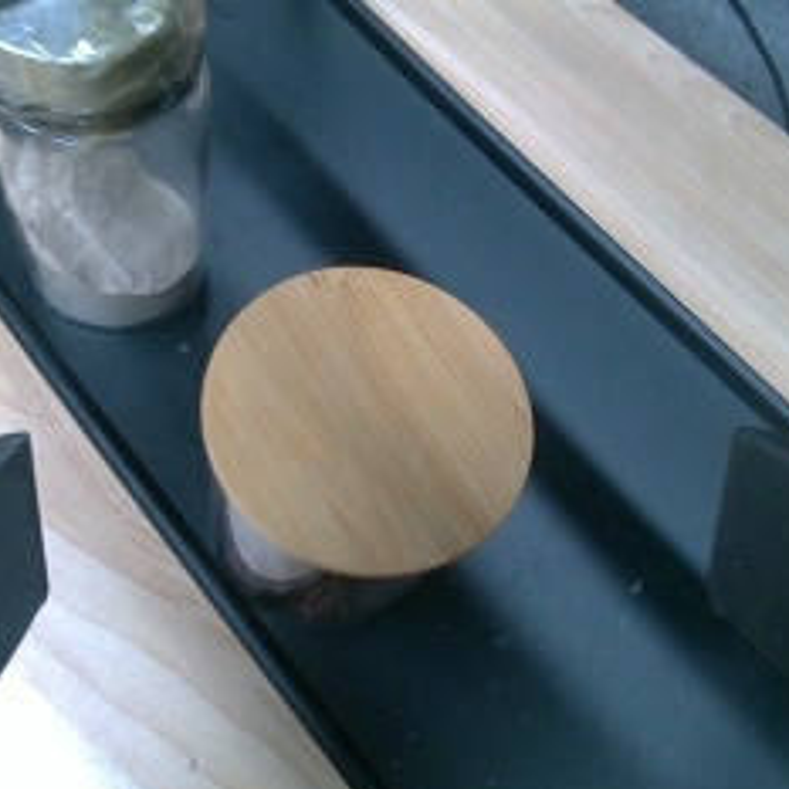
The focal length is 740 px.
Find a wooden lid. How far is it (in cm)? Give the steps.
Pixel: (364, 394)
Endpoints: (204, 423), (529, 423)
Size in pixels = 529 - 204 = 325 px
Actual size ~ 6.6 cm
Distance = focal length * actual size / size in pixels = 740 * 6.6 / 325 = 15.0 cm
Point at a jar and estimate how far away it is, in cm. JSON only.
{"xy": [86, 69], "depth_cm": 15.2}
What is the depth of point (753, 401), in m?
0.262
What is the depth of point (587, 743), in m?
0.209
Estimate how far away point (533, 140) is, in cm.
32.1
